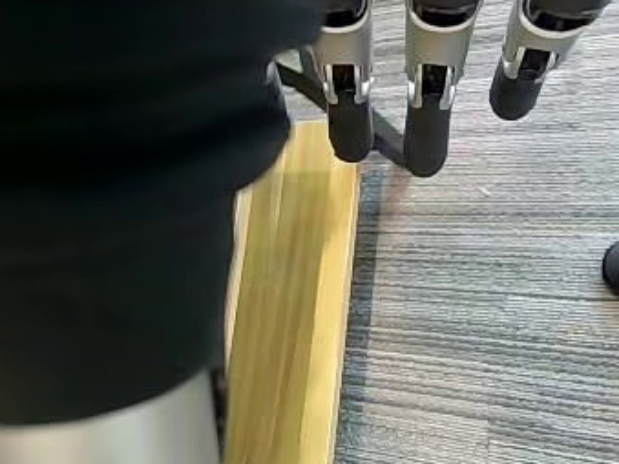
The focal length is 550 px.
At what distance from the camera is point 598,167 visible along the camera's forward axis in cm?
51.4

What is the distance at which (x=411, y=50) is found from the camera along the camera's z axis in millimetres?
127

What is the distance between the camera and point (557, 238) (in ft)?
1.728

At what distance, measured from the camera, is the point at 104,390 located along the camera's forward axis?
0.057m

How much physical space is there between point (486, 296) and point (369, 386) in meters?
0.161

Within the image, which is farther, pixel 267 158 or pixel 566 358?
pixel 566 358

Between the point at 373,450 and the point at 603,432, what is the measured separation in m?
0.231

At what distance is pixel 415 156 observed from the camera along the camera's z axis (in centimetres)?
17.5

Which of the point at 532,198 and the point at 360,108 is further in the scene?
the point at 532,198

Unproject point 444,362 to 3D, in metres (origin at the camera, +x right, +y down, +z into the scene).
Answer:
(0.141, 0.135, 0.571)

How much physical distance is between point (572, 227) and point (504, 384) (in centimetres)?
16.9

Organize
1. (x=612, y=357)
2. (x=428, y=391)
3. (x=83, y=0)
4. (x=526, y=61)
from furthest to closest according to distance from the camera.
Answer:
(x=428, y=391)
(x=612, y=357)
(x=526, y=61)
(x=83, y=0)

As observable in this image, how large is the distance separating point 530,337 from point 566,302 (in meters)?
0.050

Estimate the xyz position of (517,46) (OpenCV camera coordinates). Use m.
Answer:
(0.051, -0.045, 0.126)

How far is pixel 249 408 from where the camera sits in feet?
1.829

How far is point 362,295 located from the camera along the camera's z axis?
62.8cm

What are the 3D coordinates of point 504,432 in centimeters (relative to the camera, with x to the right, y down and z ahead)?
(19.0, 19.4, 53.4)

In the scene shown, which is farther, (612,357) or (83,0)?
(612,357)

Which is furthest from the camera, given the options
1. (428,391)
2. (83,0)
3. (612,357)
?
(428,391)

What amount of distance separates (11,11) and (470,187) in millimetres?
575

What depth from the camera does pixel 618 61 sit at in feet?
1.685

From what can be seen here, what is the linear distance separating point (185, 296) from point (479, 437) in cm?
55.4

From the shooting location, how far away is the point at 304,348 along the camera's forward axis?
1.785 feet
